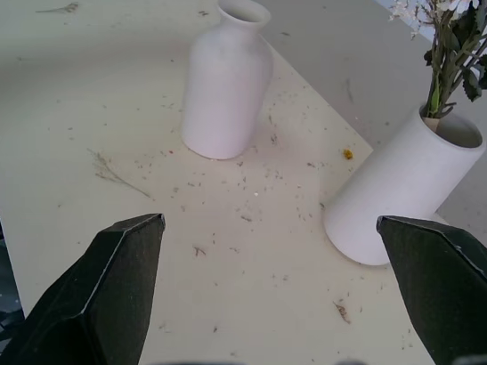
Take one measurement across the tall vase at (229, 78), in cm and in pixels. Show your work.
True size ≈ 7.2 cm
Edge pixels: (188, 72), (268, 84)
Apparent size = √((268 - 188)² + (84 - 72)²) = 81 px
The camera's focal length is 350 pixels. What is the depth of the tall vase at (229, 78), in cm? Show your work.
Depth = focal length × true size / apparent size = 350 × 7.2 / 81 = 31.1 cm
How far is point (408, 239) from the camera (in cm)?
9.1
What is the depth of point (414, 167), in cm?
25.1
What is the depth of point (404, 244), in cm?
9.3
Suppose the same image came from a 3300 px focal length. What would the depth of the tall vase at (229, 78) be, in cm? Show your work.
Depth = focal length × true size / apparent size = 3300 × 7.2 / 81 = 293.3 cm
